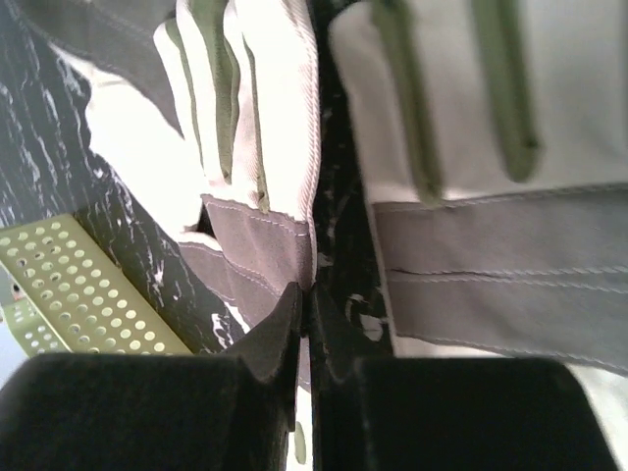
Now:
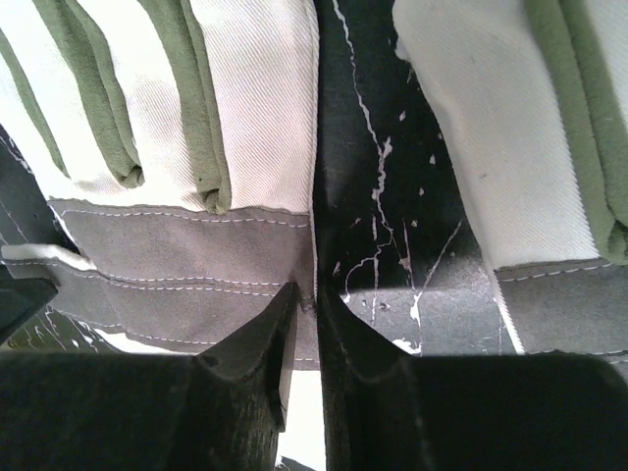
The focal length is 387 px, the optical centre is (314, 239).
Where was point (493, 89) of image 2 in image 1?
[366, 85]
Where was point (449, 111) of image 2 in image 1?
[348, 93]
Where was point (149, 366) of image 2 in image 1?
on the gripper
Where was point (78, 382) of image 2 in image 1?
on the gripper
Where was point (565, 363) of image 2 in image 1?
on the gripper
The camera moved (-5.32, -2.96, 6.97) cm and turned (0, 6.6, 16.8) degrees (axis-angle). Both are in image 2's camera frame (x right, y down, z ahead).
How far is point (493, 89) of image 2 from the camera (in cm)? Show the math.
In image 1: (366, 85)
Lens distortion: small
Corrected for the turn = (366, 85) rotated by (0, -6.6, -16.8) degrees = (275, 83)
Disparity in x = 275 − 493 = -218 px
Pixels from centre = 275 − 314 = -39 px
Depth = (focal length × move right − pixels from centre × move ahead) ÷ disparity = (387 × (-5.32) − (-39) × 6.97) ÷ (-218) = (-2058.84 − (-271.83)) ÷ (-218) = -1787.01 ÷ (-218) = 8.2 cm
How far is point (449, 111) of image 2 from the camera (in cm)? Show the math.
In image 1: (348, 93)
Lens distortion: small
Corrected for the turn = (348, 93) rotated by (0, -6.6, -16.8) degrees = (260, 95)
Disparity in x = 260 − 449 = -189 px
Pixels from centre = 260 − 314 = -54 px
Depth = (focal length × move right − pixels from centre × move ahead) ÷ disparity = (387 × (-5.32) − (-54) × 6.97) ÷ (-189) = (-2058.84 − (-376.38)) ÷ (-189) = -1682.46 ÷ (-189) = 8.9 cm
